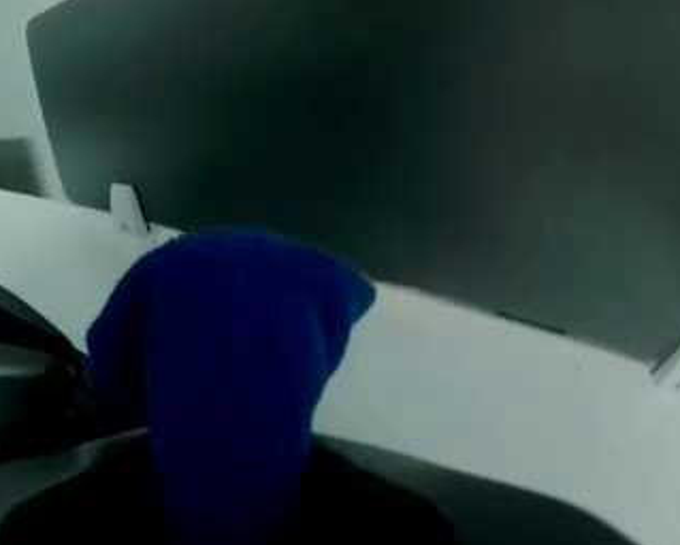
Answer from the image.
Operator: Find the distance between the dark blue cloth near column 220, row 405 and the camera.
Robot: 2.5in
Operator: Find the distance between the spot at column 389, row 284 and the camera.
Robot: 11.1in
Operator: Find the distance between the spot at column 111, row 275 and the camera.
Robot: 9.6in
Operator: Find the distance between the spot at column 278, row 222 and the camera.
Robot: 10.1in
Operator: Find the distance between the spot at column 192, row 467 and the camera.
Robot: 2.3in
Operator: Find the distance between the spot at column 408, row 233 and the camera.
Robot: 9.3in
